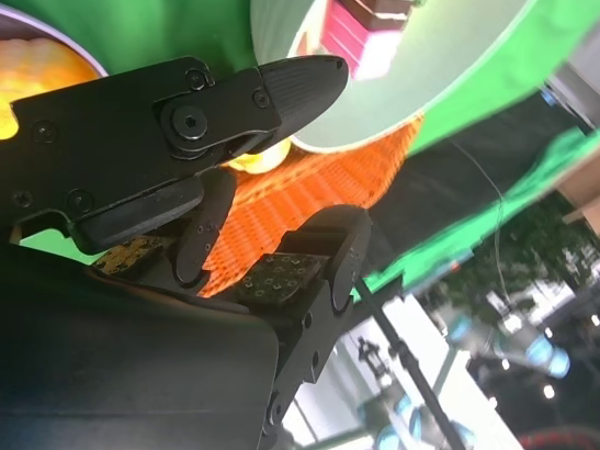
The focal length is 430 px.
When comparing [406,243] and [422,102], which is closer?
[422,102]

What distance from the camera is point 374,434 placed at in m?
1.430

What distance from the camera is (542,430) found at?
19.002 feet

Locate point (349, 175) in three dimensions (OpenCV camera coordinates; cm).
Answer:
(5.7, -5.8, 49.9)

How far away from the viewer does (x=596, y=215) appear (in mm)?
2312

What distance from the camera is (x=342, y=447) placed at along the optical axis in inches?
55.90

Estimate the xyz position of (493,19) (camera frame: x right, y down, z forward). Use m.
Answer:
(0.141, -0.151, 0.314)

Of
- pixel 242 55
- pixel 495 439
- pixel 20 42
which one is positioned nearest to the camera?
pixel 20 42

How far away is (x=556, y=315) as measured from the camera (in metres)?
5.298

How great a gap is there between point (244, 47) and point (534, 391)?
7224 millimetres

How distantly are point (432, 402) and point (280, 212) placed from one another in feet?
2.068

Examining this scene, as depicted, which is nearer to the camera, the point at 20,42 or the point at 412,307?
the point at 20,42

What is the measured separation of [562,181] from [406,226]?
1764mm

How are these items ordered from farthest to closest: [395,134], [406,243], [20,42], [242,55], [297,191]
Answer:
[406,243], [297,191], [395,134], [242,55], [20,42]

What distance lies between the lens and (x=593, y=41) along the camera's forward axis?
1954 mm

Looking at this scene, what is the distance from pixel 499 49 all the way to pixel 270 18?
470 millimetres

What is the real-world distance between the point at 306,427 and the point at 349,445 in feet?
1.978

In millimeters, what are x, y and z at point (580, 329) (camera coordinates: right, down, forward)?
(3413, 1275, 5263)

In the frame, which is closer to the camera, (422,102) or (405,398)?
(422,102)

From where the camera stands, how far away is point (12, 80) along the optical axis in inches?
7.12

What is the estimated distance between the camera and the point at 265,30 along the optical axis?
217mm

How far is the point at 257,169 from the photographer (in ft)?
0.930

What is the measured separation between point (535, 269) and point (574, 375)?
1630mm
